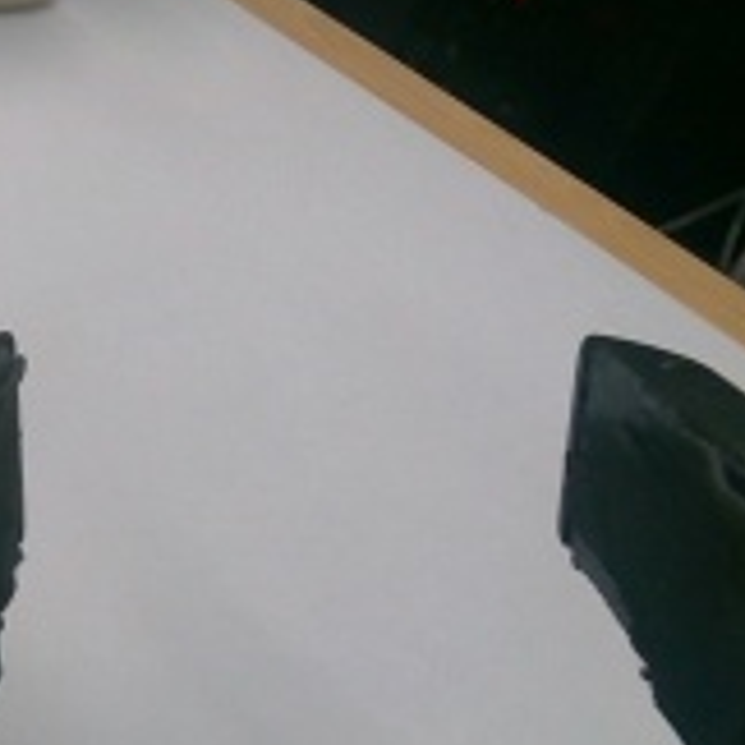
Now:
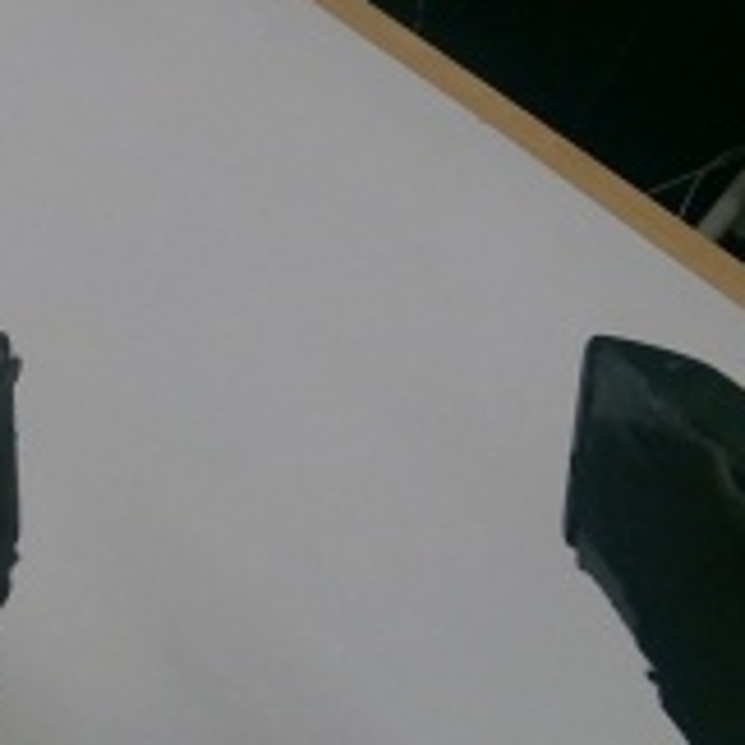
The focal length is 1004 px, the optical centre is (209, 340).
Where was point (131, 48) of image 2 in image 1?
[171, 157]
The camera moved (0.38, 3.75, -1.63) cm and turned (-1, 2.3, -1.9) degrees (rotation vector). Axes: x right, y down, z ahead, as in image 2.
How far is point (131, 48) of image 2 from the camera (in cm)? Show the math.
In image 1: (171, 157)
Lens distortion: small
With the camera's turn undone = (171, 157) rotated by (1, -2.3, 1.9) degrees = (137, 137)
Disparity in y = 137 - 48 = 89 px
Pixels from centre = 137 - 340 = -203 px
Depth = (focal length * move down - pixels from centre * move ahead) / disparity = (1004 * 3.75 - (-203) * (-1.63)) / 89 = (3765 - 330.89) / 89 = 3434.11 / 89 = 38.6 cm
